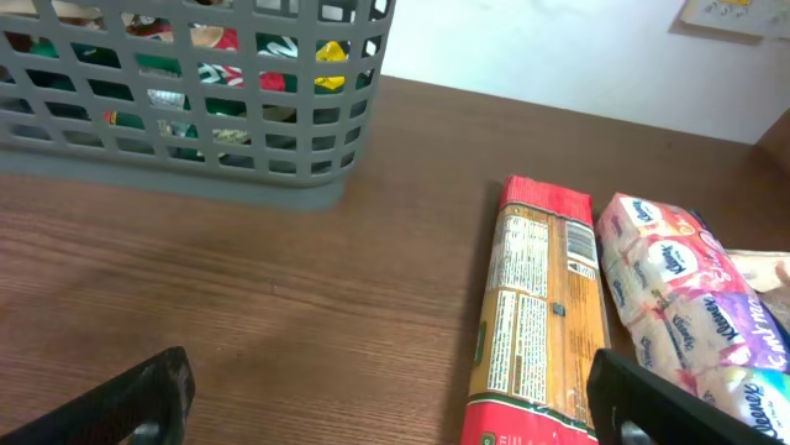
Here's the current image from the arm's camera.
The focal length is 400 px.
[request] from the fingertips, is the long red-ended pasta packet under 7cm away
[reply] nope
